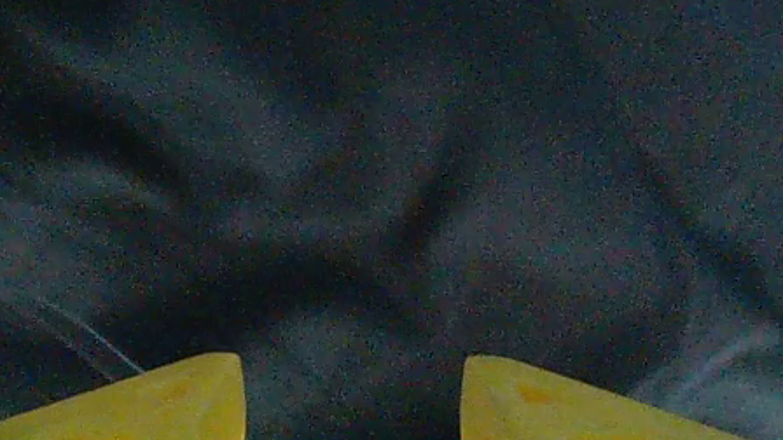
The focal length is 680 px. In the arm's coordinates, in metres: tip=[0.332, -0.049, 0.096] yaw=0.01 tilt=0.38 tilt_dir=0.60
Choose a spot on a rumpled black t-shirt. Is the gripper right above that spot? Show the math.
Rumpled black t-shirt: pixel (308, 72)
Where the gripper would land: (252, 199)
Error right in the picture ~ 0.015 m
Error up in the picture ~ 0.031 m
Picture right, in the arm's axes = (cos(yaw), sin(yaw)) = (cos(0.01), sin(0.01)) = (1.000, 0.010)
Picture up, in the arm's axes = (-sin(yaw), cos(yaw)) = (-0.010, 1.000)
Move = error right * picture right + error up * picture up = 0.015 * (1.000, 0.010) + 0.031 * (-0.010, 1.000) = (0.015, 0.031) m
Target = tip + move = (0.332, -0.049) + (0.015, 0.031) = (0.347, -0.018) m
Distance to move = sqrt(0.015**2 + 0.031**2) = 0.034 m
Lined up (within 0.02 m)? 0.034 >= 0.02, so no
